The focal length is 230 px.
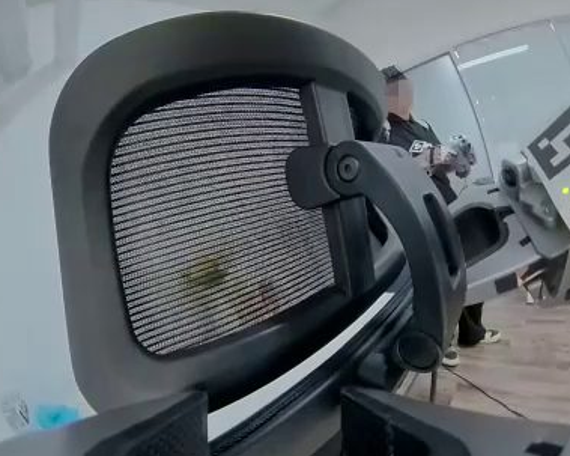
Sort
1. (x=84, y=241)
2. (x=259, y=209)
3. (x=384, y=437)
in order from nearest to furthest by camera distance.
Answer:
(x=384, y=437) < (x=84, y=241) < (x=259, y=209)

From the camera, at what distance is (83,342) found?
6.3 cm

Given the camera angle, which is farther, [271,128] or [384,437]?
[271,128]

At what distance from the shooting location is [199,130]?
105mm

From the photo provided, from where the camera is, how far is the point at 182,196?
0.097m

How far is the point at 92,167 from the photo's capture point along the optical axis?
0.246 feet

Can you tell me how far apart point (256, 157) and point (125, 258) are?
0.077m

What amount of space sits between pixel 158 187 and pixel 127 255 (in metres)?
0.033

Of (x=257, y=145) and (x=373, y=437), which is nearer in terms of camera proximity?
(x=373, y=437)

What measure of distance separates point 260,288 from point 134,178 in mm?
76

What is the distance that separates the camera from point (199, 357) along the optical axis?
8.0 centimetres

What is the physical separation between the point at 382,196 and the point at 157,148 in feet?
0.346

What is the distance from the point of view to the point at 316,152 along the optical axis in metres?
0.114

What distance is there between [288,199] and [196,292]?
63 mm

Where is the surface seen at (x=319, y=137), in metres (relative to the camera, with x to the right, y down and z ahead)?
(0.019, -0.050, 0.123)

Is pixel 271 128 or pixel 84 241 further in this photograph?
pixel 271 128

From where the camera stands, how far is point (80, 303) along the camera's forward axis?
2.58 inches

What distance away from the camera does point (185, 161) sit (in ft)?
0.329

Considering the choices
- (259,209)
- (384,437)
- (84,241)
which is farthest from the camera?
(259,209)

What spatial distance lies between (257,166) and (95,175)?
0.072 meters

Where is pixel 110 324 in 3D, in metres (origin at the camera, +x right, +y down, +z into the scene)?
(-0.069, 0.035, 0.069)

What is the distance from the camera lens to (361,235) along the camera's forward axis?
0.119 meters

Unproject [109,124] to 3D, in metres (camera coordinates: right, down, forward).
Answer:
(-0.071, -0.047, 0.078)
